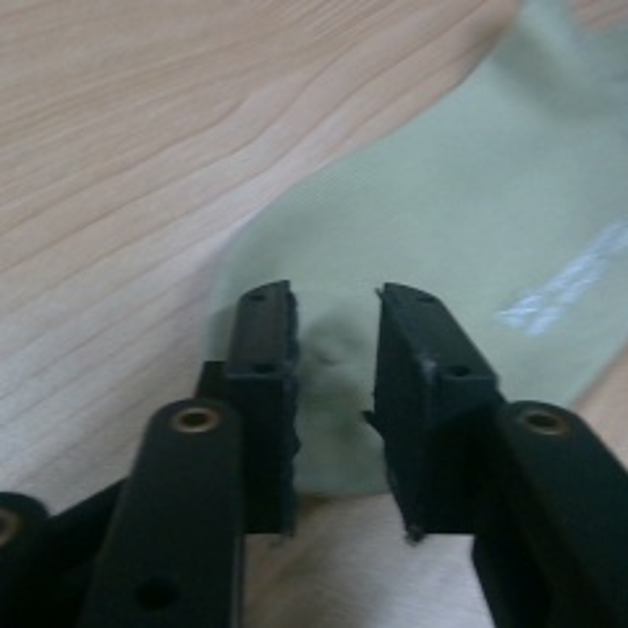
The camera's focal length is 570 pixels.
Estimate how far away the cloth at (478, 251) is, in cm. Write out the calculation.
Physical size ≈ 7.4 cm
Endpoints: (387, 136), (583, 385)
Apparent size = sqrt((583 - 387)^2 + (385 - 136)^2) = 317 px
Depth = focal length * physical size / apparent size = 570 * 7.4 / 317 = 13.3 cm
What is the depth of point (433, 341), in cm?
7.9
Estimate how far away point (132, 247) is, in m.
0.126
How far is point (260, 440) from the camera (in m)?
0.076
